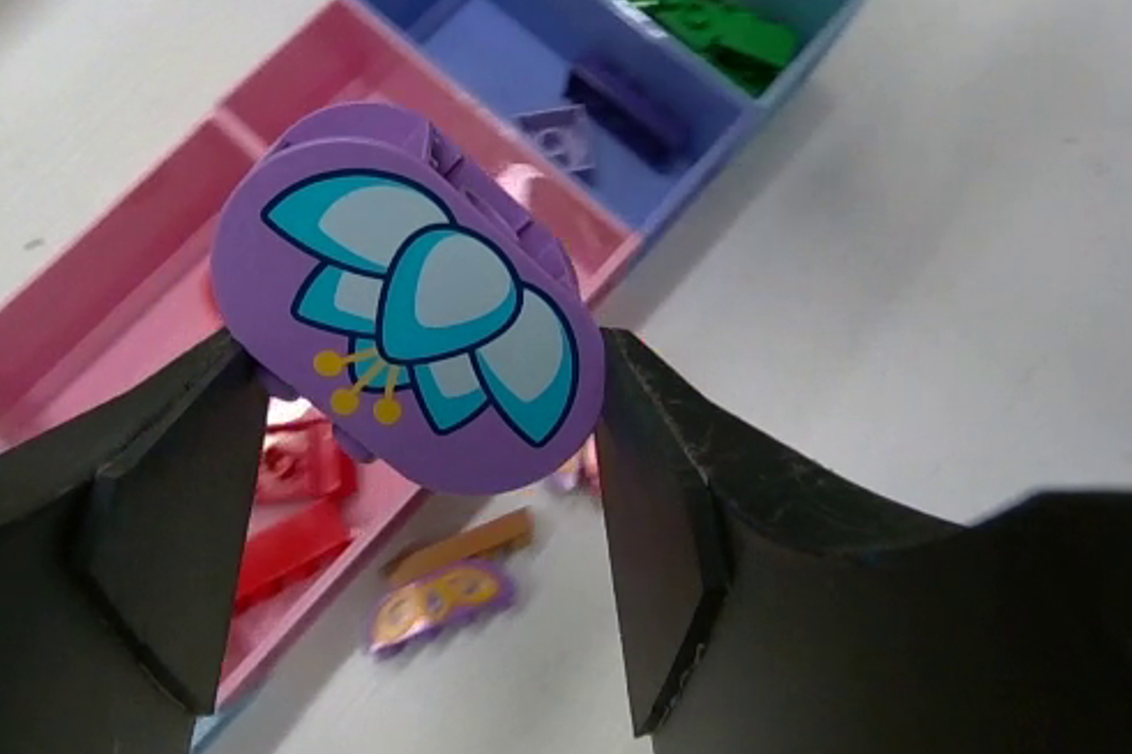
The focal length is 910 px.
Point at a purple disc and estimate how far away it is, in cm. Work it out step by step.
Position in the image: (379, 277)
Edge pixels: (259, 166), (576, 452)
Apparent size = √((576 - 259)² + (452 - 166)²) = 427 px
Physical size ≈ 6.2 cm
Distance = focal length × physical size / apparent size = 910 × 6.2 / 427 = 13.2 cm
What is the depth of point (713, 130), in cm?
39.5
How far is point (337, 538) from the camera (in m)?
0.355
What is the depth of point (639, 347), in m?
0.132
